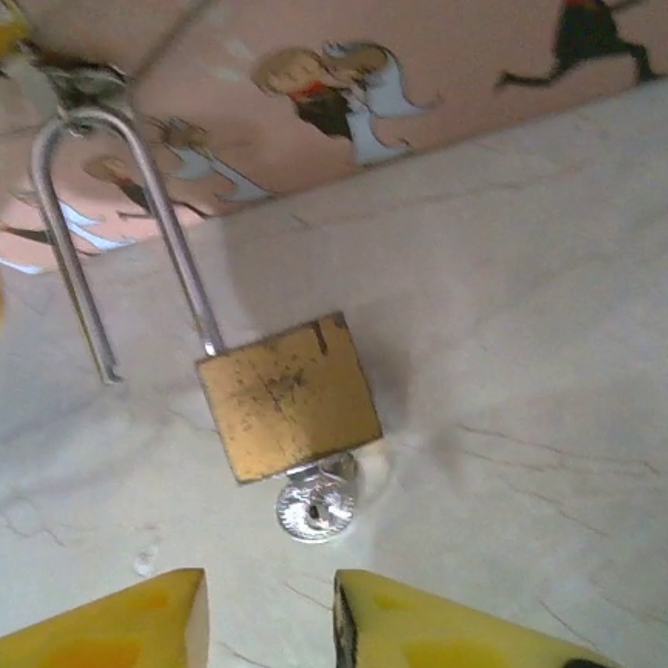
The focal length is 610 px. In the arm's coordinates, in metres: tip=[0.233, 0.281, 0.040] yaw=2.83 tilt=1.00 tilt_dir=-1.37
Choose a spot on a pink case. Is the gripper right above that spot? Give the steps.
Pink case: pixel (423, 93)
Going straight down, the gripper lands at: (366, 600)
Offset right in the picture ≈ 0.032 m
Offset up in the picture ≈ 0.088 m
Picture right, in the arm's axes = (cos(yaw), sin(yaw)) = (cos(2.83), sin(2.83)) = (-0.952, 0.307)
Picture up, in the arm's axes = (-sin(yaw), cos(yaw)) = (-0.307, -0.952)
Move = offset right × picture right + offset up × picture up = 0.032 × (-0.952, 0.307) + 0.088 × (-0.307, -0.952) = (-0.057, -0.074) m
Goal = tip + move = (0.233, 0.281) + (-0.057, -0.074) = (0.176, 0.207) m
Distance to move = √((-0.057)² + (-0.074)²) = 0.093 m
Lined up (within 0.02 m)? 0.093 ≥ 0.02, so no
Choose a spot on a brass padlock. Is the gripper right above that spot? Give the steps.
Brass padlock: pixel (292, 400)
Going straight down, the gripper lands at: (366, 600)
Offset right in the picture ≈ 0.000 m
Offset up in the picture ≈ 0.035 m
Picture right, in the arm's axes = (cos(yaw), sin(yaw)) = (cos(2.83), sin(2.83)) = (-0.952, 0.307)
Picture up, in the arm's axes = (-sin(yaw), cos(yaw)) = (-0.307, -0.952)
Move = offset right × picture right + offset up × picture up = 0.000 × (-0.952, 0.307) + 0.035 × (-0.307, -0.952) = (-0.011, -0.033) m
Goal = tip + move = (0.233, 0.281) + (-0.011, -0.033) = (0.222, 0.248) m
Distance to move = √((-0.011)² + (-0.033)²) = 0.035 m
Lined up (within 0.02 m)? 0.035 ≥ 0.02, so no
